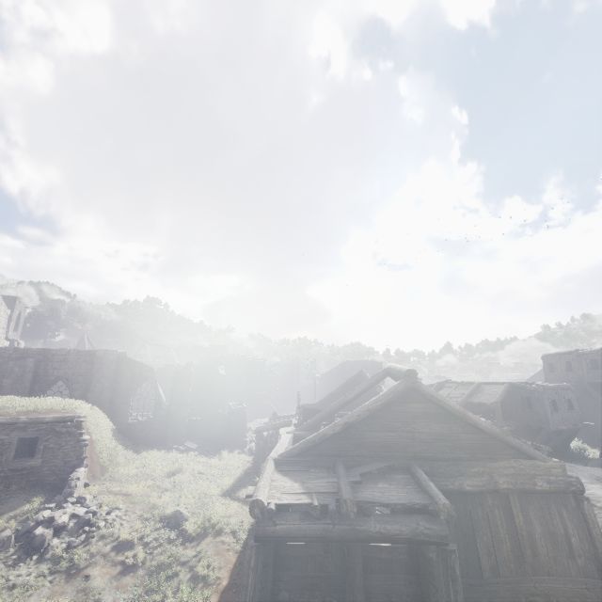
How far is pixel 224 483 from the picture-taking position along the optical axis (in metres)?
16.3

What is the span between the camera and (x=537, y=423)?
2300cm

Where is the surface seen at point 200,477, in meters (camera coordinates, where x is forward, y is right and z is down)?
(16.83, -5.60, 9.86)

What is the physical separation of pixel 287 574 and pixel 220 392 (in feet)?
80.0

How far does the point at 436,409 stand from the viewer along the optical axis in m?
9.71

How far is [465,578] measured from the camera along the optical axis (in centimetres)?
838

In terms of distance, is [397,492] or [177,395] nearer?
[397,492]

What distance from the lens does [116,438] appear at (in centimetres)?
1811

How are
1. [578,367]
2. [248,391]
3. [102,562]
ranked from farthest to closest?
[248,391] → [578,367] → [102,562]

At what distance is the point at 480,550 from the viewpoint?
8.52 metres

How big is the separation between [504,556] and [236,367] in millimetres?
41229

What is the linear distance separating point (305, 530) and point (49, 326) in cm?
9308

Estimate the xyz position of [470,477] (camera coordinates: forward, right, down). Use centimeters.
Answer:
(916, 517, 537)

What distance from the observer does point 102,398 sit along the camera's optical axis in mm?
21125

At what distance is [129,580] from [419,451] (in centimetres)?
955

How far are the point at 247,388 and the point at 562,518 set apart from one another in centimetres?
4501

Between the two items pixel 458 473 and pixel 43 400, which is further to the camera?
pixel 43 400

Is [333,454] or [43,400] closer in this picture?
[333,454]

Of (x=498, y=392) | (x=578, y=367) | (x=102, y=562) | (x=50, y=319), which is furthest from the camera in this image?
(x=50, y=319)

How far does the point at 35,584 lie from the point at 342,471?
9095 mm

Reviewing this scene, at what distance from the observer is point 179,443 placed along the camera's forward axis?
72.3 feet

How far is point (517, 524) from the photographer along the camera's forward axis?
8.64 m

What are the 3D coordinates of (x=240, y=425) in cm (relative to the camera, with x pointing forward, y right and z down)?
(2492, -502, 1032)
